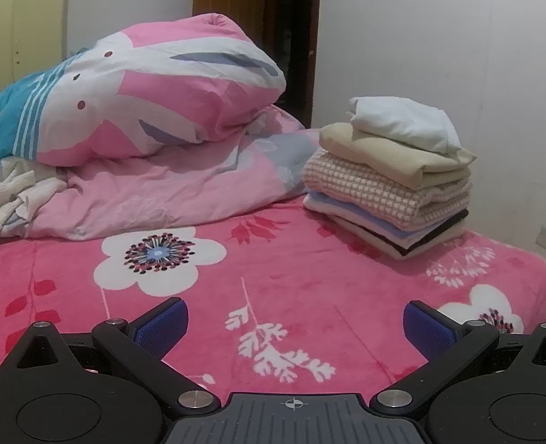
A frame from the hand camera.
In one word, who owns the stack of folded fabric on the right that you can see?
Unknown
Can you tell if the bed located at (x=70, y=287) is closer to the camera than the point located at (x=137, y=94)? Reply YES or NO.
YES
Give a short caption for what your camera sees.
Folded bedding on a pink floral bed
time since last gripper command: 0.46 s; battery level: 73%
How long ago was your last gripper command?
0.46 s ago
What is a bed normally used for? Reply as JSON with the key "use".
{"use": "sleeping or resting"}
